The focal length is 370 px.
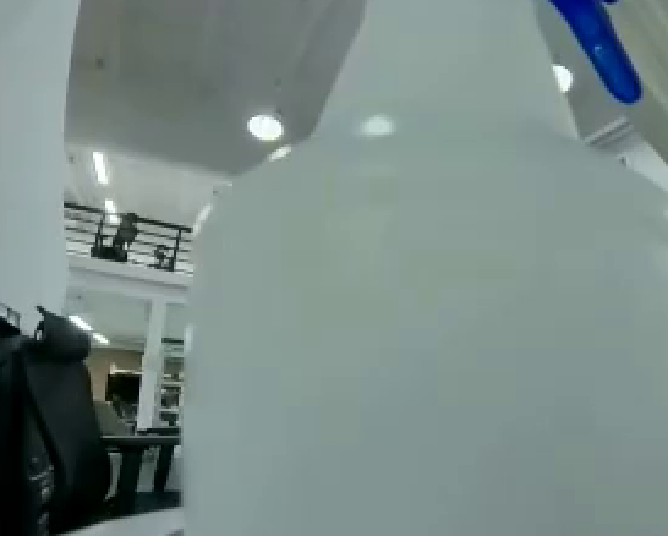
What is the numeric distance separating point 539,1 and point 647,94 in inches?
29.18

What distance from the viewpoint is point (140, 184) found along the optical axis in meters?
6.710

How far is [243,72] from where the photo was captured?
16.651 feet

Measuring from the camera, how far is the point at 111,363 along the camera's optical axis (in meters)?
6.519

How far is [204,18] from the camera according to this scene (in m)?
4.340

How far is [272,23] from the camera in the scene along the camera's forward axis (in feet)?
14.370

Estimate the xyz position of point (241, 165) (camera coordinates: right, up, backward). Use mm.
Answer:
(-1640, 1790, -6629)

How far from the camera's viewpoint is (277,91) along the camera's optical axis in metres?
5.322

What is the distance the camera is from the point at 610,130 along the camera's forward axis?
13.893 feet

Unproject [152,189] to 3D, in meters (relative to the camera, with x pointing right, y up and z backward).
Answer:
(-3.298, 1.448, -6.787)

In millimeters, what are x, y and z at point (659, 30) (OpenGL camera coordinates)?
(1417, 1221, -1192)

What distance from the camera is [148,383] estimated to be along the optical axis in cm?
484.6

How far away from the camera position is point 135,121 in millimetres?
5819
